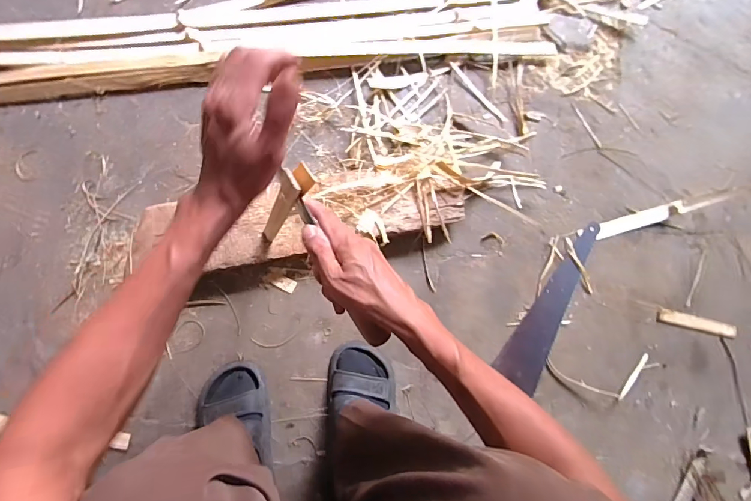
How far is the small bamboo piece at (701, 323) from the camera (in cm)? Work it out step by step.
Endpoints: (656, 313), (737, 333)
Actual span ≈ 15.3 cm
Apparent span = √((737 - 656)² + (333 - 313)²) = 83 px
Focal length ≈ 410 px
Depth = focal length × actual span / apparent span = 410 × 15.3 / 83 = 75.6 cm
